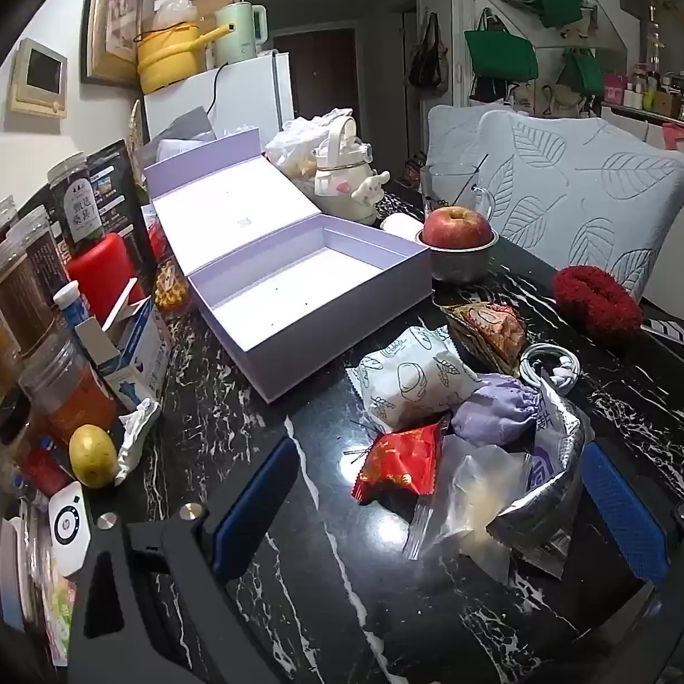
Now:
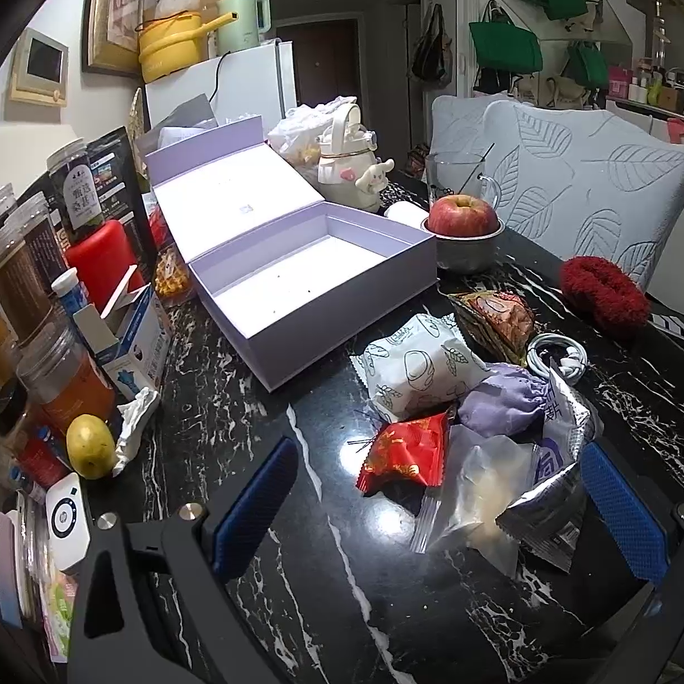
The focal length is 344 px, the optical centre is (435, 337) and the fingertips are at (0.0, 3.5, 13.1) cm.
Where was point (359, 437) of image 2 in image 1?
[355, 447]
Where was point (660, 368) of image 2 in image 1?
[653, 375]
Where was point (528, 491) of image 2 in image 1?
[519, 499]
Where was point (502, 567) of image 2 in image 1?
[494, 573]
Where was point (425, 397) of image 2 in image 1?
[418, 408]
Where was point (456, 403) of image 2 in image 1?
[449, 413]
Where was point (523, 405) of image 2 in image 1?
[514, 415]
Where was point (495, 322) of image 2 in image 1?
[487, 334]
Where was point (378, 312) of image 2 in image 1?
[374, 324]
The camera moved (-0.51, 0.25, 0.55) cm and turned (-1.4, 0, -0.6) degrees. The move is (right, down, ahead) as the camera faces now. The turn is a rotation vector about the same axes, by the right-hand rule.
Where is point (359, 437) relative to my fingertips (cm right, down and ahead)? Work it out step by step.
Match in image 1: (355, 447)
Lens distortion: small
Without the rotation = (355, 447) rotated by (1.4, 0, 0.6) degrees = (354, 437)
Shift in x = 354 − 359 = -5 px, too small to triangulate
Depth by eye ≈ 23.7 cm
Right of the camera ≈ -5.5 cm
Down from the camera ≈ 7.2 cm
Offset = (right, down, depth) − fingertips = (-5.5, 7.2, 23.7) − (0.0, 3.5, 13.1) = (-5.5, 3.7, 10.6) cm
Between the fingers? no
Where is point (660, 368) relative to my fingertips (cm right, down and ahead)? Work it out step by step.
Match in image 1: (653, 375)
Lens distortion: too large to triangulate
Depth by eye ≈ 28.0 cm
Right of the camera ≈ 21.6 cm
Down from the camera ≈ 2.9 cm
Offset = (right, down, depth) − fingertips = (21.6, 2.9, 28.0) − (0.0, 3.5, 13.1) = (21.6, -0.6, 14.9) cm
Between the fingers? no
